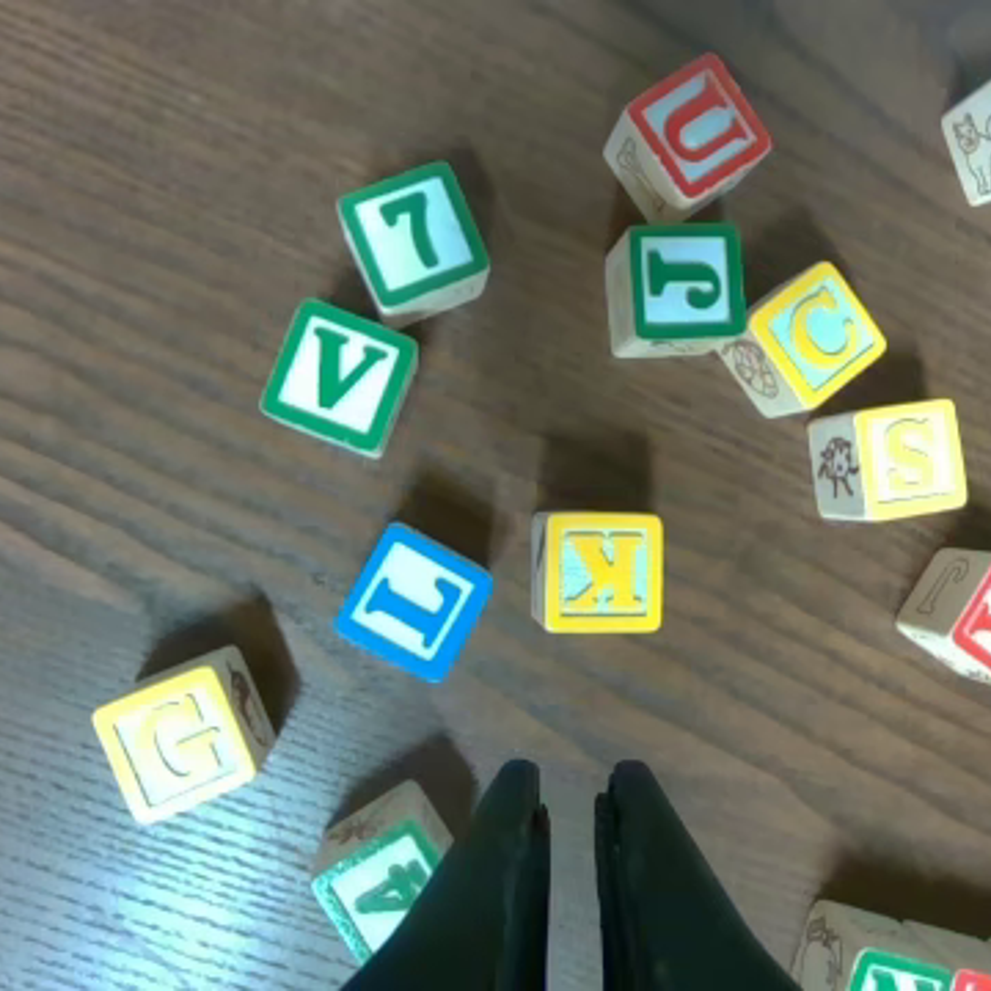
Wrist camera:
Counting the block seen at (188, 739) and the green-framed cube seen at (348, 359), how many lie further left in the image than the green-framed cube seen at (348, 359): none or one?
one
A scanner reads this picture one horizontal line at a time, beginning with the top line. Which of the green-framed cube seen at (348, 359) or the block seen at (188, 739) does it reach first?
the green-framed cube
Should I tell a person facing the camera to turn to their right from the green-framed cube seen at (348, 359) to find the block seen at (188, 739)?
yes
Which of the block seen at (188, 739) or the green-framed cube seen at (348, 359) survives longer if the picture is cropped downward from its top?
the block
